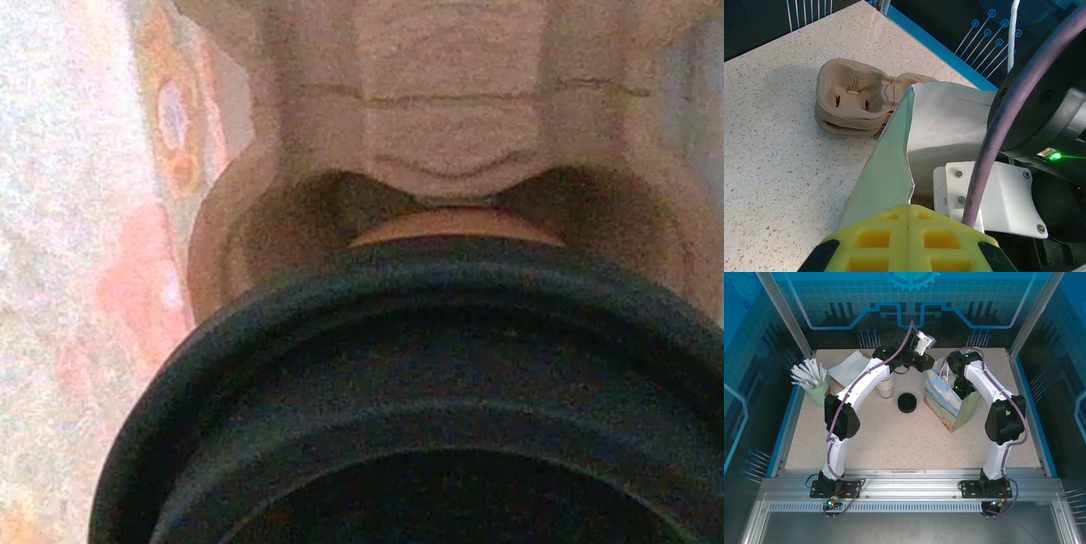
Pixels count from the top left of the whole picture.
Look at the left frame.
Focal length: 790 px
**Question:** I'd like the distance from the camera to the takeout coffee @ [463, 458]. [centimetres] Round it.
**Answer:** about 7 centimetres

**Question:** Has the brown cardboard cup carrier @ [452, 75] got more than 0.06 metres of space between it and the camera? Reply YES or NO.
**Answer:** YES

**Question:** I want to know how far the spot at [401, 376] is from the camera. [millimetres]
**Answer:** about 70 millimetres

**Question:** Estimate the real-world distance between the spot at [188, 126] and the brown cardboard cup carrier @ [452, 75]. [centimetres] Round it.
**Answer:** about 6 centimetres

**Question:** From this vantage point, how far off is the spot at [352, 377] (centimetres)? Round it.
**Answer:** about 7 centimetres

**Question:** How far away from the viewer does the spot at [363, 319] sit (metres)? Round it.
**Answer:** about 0.08 metres

